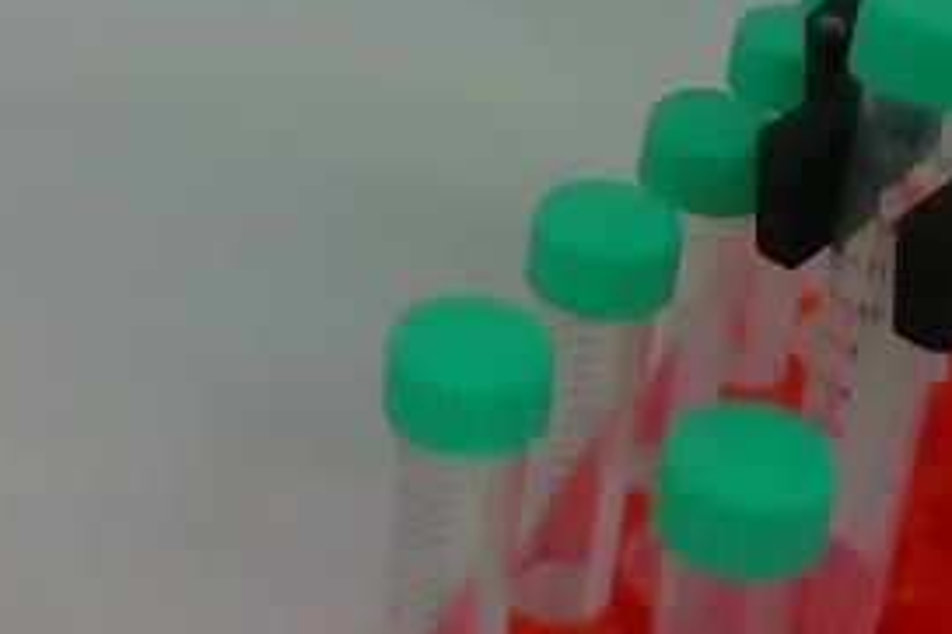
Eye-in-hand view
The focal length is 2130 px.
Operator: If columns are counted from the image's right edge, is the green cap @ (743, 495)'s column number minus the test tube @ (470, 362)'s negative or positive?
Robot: negative
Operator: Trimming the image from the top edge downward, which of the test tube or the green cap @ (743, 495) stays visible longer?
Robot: the green cap
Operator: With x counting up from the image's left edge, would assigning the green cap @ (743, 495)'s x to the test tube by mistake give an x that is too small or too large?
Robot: too large
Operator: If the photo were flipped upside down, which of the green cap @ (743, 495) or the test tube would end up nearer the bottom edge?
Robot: the test tube
